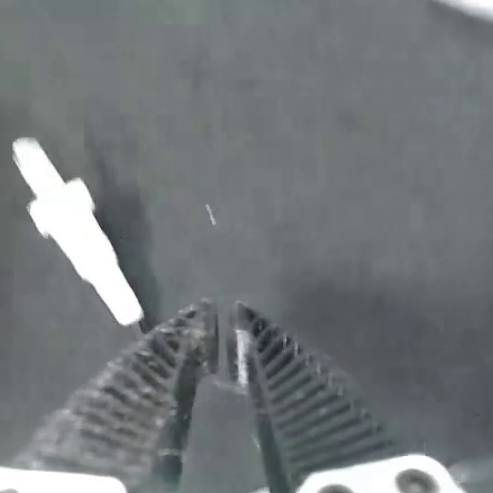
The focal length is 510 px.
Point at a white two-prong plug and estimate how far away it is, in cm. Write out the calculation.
Position in the image: (71, 219)
Endpoints: (26, 137), (119, 322)
Size in the image = √((119 − 26)² + (322 − 137)²) = 207 px
True size ≈ 6.2 cm
Depth = focal length × true size / size in the image = 510 × 6.2 / 207 = 15.3 cm
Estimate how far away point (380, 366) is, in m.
0.159
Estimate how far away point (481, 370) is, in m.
0.160
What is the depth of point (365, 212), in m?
0.155
